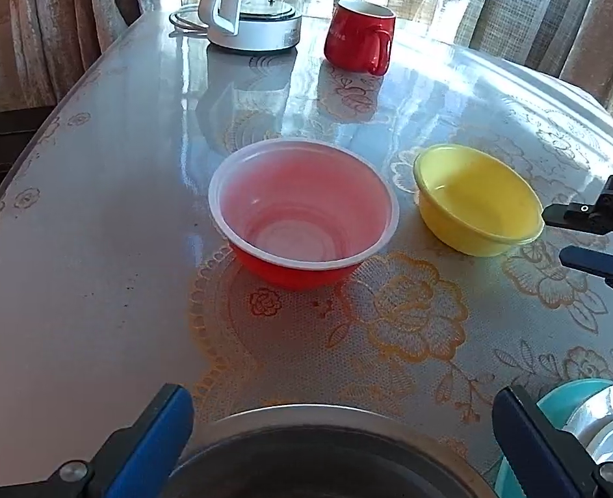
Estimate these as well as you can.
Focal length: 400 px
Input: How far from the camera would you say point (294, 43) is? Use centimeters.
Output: Approximately 50.7 cm.
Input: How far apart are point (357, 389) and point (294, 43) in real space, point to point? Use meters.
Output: Approximately 0.470 m.
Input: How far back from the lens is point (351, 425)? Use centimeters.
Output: Approximately 15.2 cm.
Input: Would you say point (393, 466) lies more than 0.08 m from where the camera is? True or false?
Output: True.
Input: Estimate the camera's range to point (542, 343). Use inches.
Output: Approximately 10.0 in.
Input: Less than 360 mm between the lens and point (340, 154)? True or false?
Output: True.
